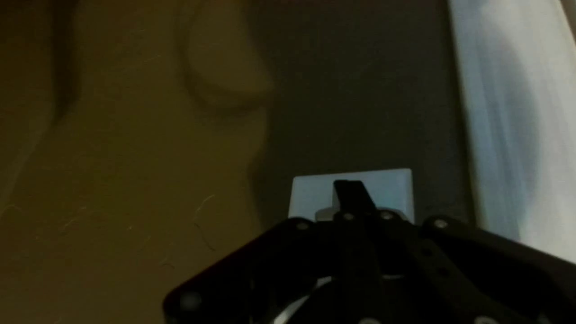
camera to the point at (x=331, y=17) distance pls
28.2 centimeters
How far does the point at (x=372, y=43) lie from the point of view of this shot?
24.7 centimeters
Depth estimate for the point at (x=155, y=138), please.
30.7 centimeters
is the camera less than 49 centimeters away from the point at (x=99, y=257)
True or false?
true
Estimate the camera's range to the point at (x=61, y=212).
31.1 centimeters
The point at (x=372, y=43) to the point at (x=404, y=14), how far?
3.3 centimeters
